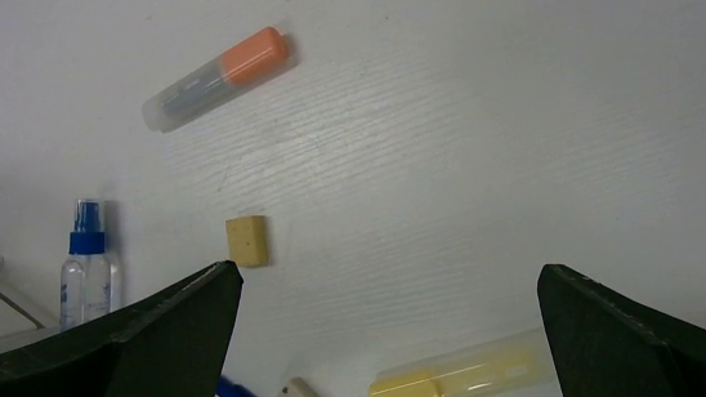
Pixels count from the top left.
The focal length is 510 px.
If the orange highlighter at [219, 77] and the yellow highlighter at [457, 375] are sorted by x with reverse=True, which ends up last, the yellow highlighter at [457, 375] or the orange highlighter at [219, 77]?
the orange highlighter

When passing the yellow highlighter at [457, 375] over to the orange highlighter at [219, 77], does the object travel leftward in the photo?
yes

